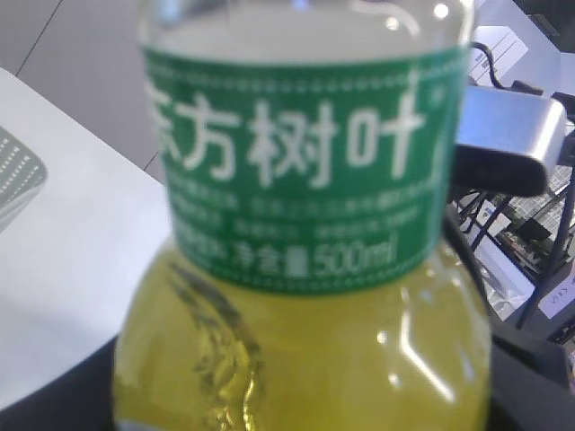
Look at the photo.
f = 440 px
Tell me how far into the scene the spot at pixel (156, 230) sits, measured from the camera. Answer in centimeters. Roughly 57.7 cm
The spot at pixel (531, 14) further away than the spot at pixel (64, 98)? Yes
distance camera the spot at pixel (34, 268)
Answer in centimeters. Roughly 40.2 cm
What's the z-distance of the spot at pixel (81, 72) from the camera, in centimeters? Roughly 83.9 cm
